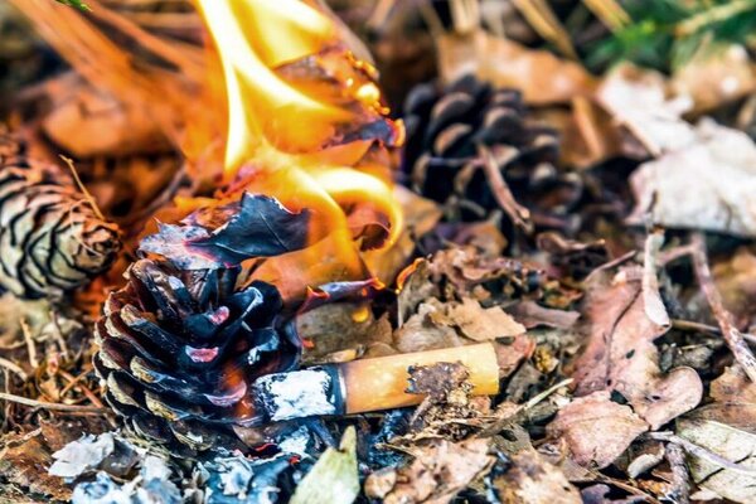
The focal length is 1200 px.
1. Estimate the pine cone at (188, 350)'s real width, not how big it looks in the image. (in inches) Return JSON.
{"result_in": 1.1}
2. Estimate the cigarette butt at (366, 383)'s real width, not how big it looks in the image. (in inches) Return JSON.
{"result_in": 0.3}
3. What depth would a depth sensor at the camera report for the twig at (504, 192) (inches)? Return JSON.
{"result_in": 8.8}
